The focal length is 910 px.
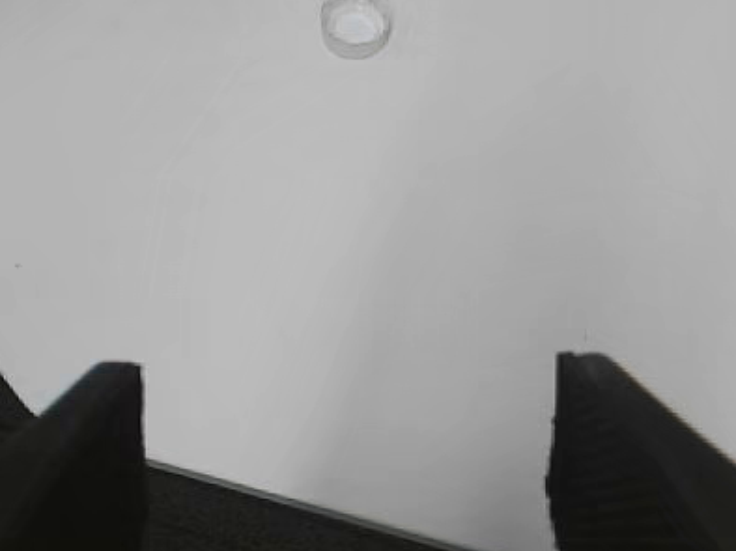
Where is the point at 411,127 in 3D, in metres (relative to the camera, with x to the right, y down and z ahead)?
(0.019, -0.064, 0.392)

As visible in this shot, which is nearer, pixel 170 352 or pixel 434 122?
pixel 170 352

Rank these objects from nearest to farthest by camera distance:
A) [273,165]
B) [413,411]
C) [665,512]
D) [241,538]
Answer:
1. [665,512]
2. [413,411]
3. [273,165]
4. [241,538]

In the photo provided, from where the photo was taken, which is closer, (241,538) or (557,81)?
(557,81)

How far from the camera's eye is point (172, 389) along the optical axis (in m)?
0.343

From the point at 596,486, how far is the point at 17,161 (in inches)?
12.92

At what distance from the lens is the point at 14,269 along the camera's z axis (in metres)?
0.358

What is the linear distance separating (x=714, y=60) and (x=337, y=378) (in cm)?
22.6

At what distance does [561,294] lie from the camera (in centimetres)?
36.6

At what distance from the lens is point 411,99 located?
0.398 metres

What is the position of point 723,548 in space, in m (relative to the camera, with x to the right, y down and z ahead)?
(0.029, 0.022, 0.077)

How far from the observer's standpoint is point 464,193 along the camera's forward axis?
0.381 m

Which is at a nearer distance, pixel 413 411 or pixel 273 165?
pixel 413 411

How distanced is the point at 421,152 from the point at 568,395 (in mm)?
283

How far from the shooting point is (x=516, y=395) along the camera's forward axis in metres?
0.349

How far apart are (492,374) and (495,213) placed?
6.9 centimetres

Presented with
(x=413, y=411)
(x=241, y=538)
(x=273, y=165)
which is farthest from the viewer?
(x=241, y=538)

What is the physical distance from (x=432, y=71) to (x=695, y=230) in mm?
131

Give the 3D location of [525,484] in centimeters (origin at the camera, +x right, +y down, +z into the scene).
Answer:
(5.7, 7.6, 33.6)

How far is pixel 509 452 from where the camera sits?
1.117ft

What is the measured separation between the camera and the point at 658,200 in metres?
0.385

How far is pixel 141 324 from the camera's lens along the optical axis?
35.3 centimetres

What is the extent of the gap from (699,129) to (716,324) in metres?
0.090
